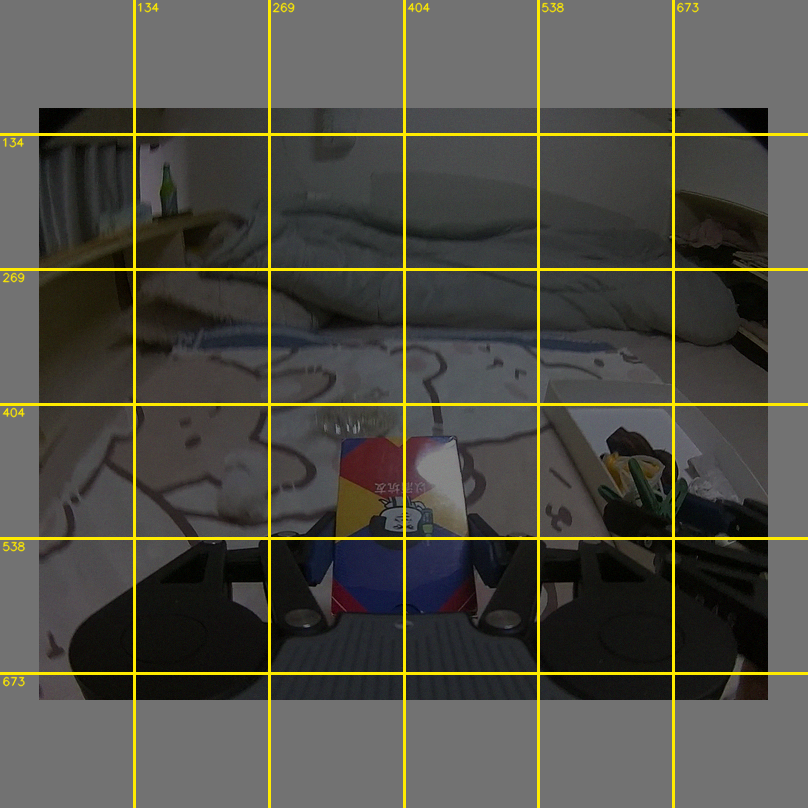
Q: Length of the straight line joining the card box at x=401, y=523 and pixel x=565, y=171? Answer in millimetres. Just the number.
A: 1513
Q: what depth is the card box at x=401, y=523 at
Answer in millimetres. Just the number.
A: 127
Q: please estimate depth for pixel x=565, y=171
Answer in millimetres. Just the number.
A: 922
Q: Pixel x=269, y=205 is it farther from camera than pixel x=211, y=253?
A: yes
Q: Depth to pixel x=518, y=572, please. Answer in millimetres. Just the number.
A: 79
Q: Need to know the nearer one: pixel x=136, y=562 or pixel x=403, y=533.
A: pixel x=403, y=533
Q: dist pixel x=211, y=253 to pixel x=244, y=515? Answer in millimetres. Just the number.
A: 570
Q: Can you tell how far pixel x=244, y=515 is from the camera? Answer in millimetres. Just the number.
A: 301
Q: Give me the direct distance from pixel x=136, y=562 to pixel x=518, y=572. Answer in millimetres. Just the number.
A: 338
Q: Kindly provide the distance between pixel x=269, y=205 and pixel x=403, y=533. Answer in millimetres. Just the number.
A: 1018
